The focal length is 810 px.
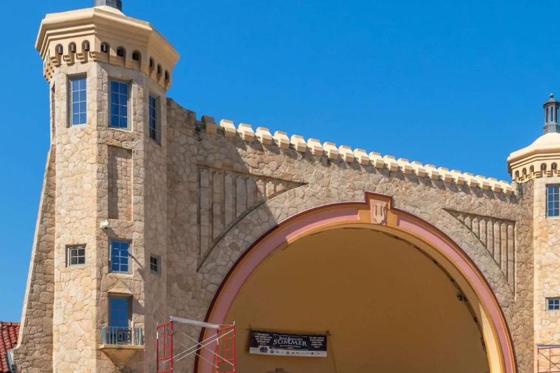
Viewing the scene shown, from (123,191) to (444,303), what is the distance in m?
20.1

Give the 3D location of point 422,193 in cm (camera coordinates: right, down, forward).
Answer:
(597, 27, 3346)

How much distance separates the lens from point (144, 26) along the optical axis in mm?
25886

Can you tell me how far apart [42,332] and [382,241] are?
17.5 meters

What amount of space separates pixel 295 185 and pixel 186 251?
5112 mm

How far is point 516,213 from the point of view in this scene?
35.7 m

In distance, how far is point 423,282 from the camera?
3945cm

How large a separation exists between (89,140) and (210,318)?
7094 mm

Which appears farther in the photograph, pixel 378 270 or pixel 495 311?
pixel 378 270

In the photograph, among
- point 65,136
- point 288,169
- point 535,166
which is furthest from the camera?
point 535,166

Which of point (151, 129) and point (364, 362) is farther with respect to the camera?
point (364, 362)

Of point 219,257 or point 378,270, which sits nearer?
point 219,257

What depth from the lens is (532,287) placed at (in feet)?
116

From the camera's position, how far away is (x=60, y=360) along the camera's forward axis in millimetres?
24443

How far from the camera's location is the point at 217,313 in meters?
27.5

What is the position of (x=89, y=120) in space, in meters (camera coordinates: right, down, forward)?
(-5.67, -1.95, 25.12)

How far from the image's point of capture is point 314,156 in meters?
30.8

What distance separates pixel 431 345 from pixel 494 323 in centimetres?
750

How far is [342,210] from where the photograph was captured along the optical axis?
31.2m

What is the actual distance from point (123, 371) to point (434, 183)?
15.8 meters

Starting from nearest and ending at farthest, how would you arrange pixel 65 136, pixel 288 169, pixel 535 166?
1. pixel 65 136
2. pixel 288 169
3. pixel 535 166

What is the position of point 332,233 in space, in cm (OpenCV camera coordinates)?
(247, 219, 3756)

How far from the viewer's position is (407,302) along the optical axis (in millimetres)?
40696
